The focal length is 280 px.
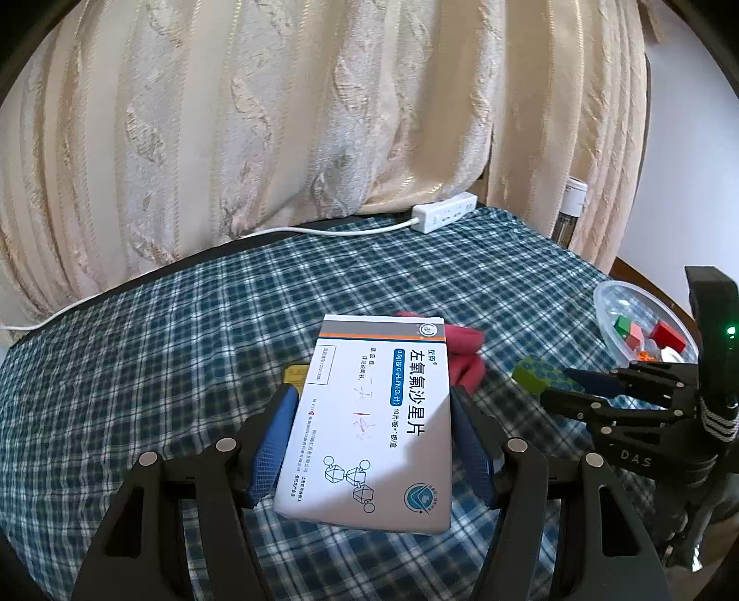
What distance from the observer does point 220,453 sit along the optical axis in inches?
2.74

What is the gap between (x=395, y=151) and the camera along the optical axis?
0.47m

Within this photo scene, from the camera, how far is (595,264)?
115.4 cm

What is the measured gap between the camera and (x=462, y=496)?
0.16 m

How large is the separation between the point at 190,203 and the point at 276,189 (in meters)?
0.14

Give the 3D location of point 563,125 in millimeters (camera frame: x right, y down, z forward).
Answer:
(433, -425, 425)

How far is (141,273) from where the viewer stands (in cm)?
37.3

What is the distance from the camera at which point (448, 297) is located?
1.082 ft

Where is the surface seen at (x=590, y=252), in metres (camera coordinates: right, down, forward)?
(1.060, -0.295, 1.053)

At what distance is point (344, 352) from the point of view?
132 mm

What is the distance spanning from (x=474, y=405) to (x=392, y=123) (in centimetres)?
46.0

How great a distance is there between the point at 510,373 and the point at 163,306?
42.3cm

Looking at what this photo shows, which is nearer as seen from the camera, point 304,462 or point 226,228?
point 304,462

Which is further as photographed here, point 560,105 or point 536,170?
point 536,170

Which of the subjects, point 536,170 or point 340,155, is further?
point 536,170

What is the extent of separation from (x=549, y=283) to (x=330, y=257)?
32.3 centimetres

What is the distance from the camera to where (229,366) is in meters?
0.24

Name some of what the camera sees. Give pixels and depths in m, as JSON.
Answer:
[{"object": "white medicine box", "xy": [374, 416], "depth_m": 0.107}]
